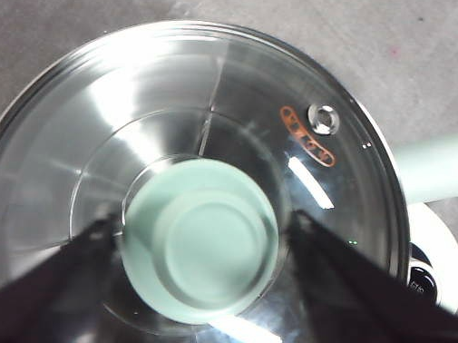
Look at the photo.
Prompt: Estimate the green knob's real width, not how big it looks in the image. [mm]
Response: 47 millimetres

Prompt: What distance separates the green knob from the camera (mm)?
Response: 105 millimetres

